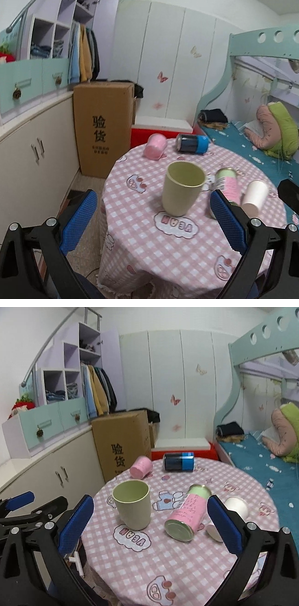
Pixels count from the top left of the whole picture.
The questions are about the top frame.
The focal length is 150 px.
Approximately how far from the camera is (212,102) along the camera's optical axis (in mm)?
1716

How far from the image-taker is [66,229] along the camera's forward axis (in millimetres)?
65

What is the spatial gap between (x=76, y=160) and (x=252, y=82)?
2296 millimetres

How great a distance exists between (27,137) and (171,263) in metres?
0.76

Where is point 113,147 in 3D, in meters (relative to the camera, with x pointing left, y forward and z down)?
(0.288, 1.193, -0.014)

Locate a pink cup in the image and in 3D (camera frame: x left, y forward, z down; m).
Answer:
(155,146), at (-0.018, 0.455, -0.009)

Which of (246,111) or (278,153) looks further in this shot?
(246,111)

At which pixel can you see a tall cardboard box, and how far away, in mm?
[102, 128], 1107 mm

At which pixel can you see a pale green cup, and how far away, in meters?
(183, 187), 0.243 meters

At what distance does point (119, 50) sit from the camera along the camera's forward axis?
1382 millimetres

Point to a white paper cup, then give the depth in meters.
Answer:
[254,196], 0.286 meters

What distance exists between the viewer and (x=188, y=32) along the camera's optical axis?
1283 millimetres

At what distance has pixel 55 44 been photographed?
751 millimetres

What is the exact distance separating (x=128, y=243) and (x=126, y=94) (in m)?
0.93

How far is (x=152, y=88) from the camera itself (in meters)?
1.64

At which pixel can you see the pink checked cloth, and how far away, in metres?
[153, 248], 0.228 metres

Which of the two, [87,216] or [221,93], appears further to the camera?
[221,93]

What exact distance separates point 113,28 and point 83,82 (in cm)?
71.8

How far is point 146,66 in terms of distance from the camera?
1.50 m

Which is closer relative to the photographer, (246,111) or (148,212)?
(148,212)

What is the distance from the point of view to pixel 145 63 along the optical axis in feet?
4.87

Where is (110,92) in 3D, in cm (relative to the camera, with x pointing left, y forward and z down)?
(26.7, 96.0, -38.9)
